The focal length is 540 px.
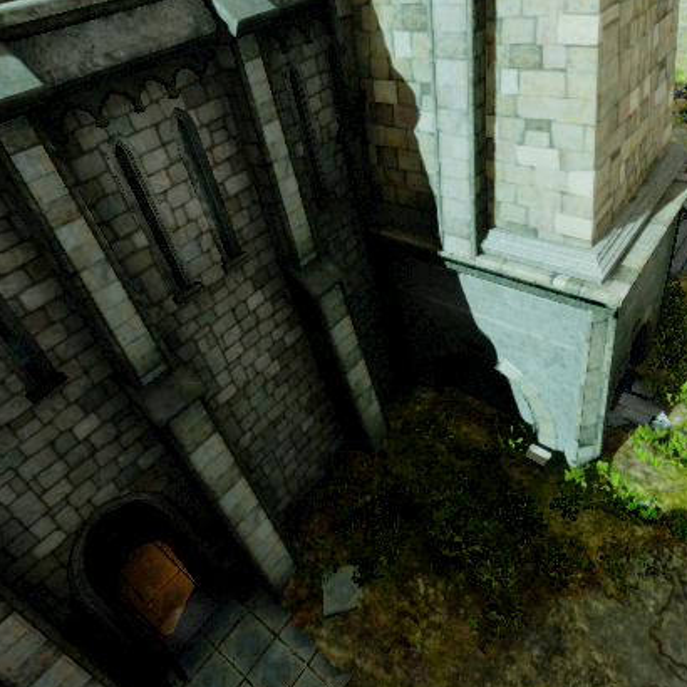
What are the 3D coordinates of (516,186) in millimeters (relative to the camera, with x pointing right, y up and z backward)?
(2916, 2640, -8479)

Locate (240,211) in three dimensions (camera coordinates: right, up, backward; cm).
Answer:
(-166, 221, -879)

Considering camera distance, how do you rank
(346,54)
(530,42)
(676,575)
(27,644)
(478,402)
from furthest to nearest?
(478,402) > (676,575) > (346,54) > (27,644) > (530,42)

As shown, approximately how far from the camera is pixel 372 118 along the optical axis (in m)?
9.74

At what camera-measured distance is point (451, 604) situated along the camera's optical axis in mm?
10284

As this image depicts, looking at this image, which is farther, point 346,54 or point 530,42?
point 346,54

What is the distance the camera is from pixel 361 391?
37.5ft

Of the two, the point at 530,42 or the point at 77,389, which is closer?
the point at 530,42

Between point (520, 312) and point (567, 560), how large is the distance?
4.61 metres

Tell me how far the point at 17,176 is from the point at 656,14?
9.42 metres

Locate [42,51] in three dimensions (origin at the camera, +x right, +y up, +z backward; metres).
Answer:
(-3.28, 3.24, -5.83)

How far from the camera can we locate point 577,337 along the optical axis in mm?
9332

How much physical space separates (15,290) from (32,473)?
2.59 meters

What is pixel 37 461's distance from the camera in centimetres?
789

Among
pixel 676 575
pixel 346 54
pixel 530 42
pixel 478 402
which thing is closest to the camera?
pixel 530 42

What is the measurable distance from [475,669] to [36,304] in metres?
8.97

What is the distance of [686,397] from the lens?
40.3ft

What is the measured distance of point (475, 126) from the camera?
7966 millimetres

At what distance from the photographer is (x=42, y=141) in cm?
595

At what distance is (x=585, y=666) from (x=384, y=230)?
8327 millimetres

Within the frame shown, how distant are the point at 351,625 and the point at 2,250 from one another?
8444 millimetres

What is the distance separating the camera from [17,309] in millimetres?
6952
